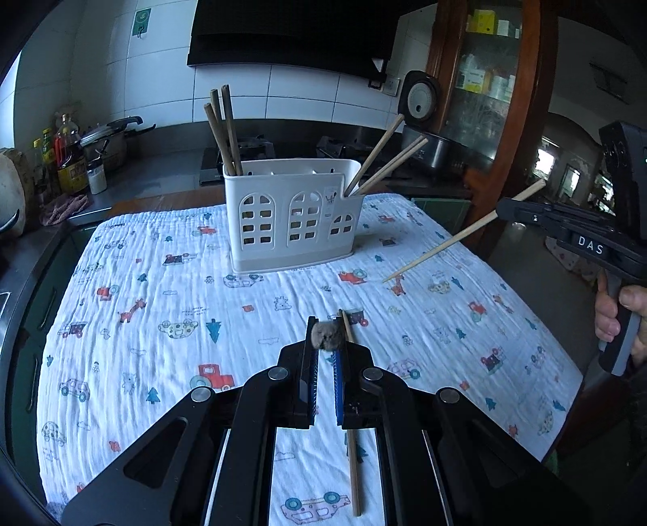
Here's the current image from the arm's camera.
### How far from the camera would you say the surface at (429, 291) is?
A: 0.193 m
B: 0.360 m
B

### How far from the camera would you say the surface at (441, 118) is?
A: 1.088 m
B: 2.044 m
A

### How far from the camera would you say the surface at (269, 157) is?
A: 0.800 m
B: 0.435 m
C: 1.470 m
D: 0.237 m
A

